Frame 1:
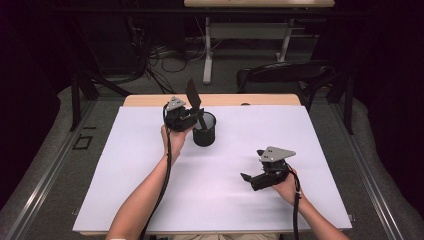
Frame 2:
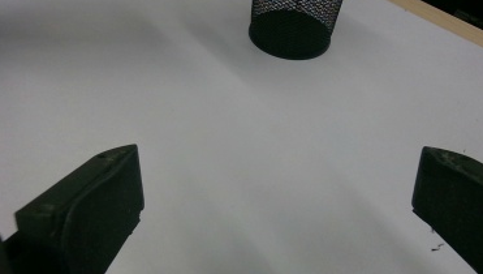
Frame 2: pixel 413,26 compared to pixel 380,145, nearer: pixel 380,145
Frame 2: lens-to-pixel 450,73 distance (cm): 25.9
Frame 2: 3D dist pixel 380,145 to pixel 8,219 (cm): 23.5
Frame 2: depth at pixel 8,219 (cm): 15.7
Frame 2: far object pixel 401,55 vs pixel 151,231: pixel 401,55
